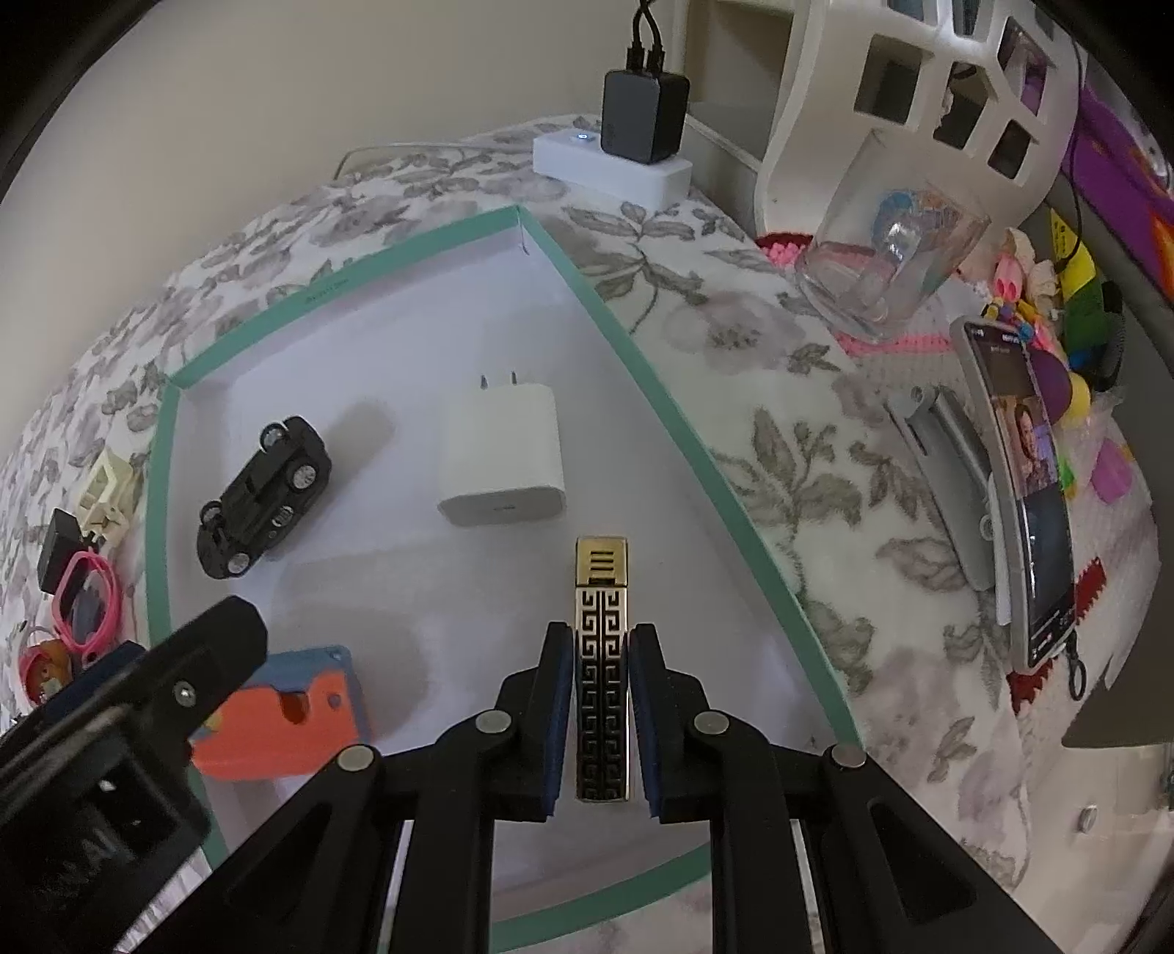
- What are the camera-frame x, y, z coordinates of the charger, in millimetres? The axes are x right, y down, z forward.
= -29, -18, 141
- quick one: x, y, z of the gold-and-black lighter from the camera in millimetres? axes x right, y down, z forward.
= 2, 20, 131
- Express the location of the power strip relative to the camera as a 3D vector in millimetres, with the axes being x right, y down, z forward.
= 14, -237, 232
